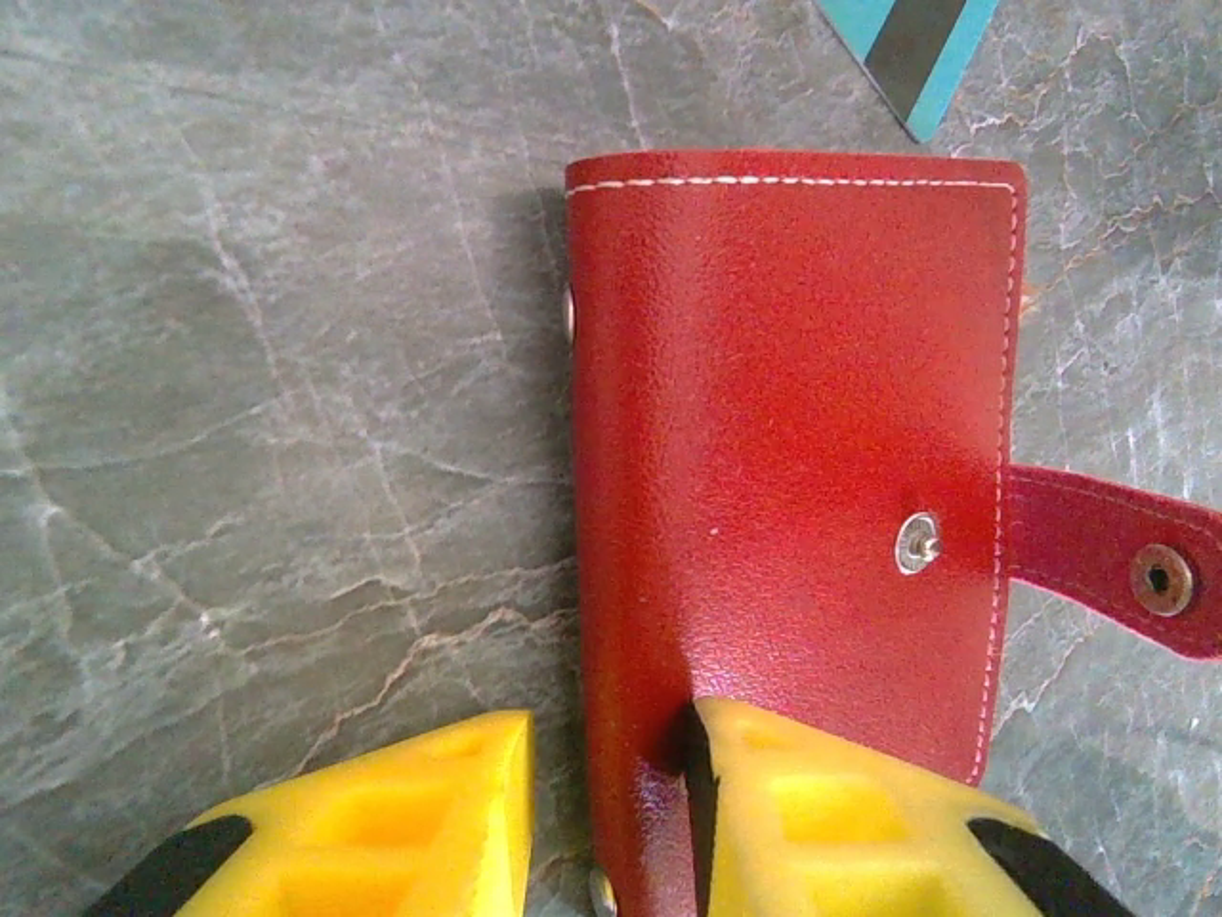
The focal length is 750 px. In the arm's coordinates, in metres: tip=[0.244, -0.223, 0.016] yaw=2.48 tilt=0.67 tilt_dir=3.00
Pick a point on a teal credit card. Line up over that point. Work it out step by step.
Teal credit card: pixel (913, 46)
Going straight down, the gripper lands at: (611, 738)
Gap right in the picture ≈ 0.060 m
Gap up in the picture ≈ 0.094 m
Picture right, in the arm's axes = (cos(yaw), sin(yaw)) = (cos(2.48), sin(2.48)) = (-0.789, 0.614)
Picture up, in the arm's axes = (-sin(yaw), cos(yaw)) = (-0.614, -0.789)
Move = gap right × picture right + gap up × picture up = 0.060 × (-0.789, 0.614) + 0.094 × (-0.614, -0.789) = (-0.105, -0.037) m
Goal = tip + move = (0.244, -0.223) + (-0.105, -0.037) = (0.139, -0.260) m
Length of the move = √((-0.105)² + (-0.037)²) = 0.111 m
Lined up before moving (within 0.02 m)? 0.111 ≥ 0.02, so no
